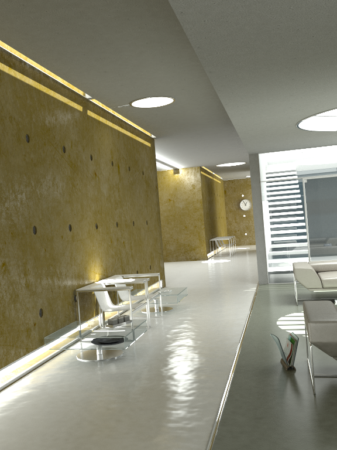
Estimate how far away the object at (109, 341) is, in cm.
560.1
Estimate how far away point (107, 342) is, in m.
5.588
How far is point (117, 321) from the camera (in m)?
5.891
